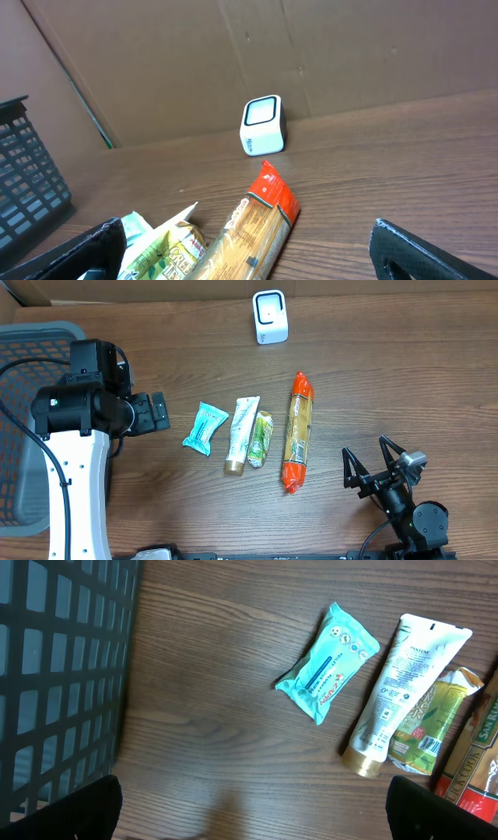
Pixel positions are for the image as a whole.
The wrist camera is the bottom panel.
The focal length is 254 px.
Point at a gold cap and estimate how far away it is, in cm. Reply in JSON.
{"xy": [363, 763], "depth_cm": 31.1}
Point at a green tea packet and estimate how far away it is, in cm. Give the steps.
Location: (427, 723)
Edge pixels: (403, 769), (462, 667)
Apparent size = sqrt((462 - 403)**2 + (769 - 667)**2) = 118 px
Physical size ~ 14.0 cm
Distance = focal length * physical size / apparent size = 254 * 14.0 / 118 = 30.1 cm
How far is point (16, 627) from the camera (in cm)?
13.3
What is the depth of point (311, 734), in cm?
35.1
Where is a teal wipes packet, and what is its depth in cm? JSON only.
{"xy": [328, 663], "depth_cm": 30.4}
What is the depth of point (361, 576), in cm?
32.2
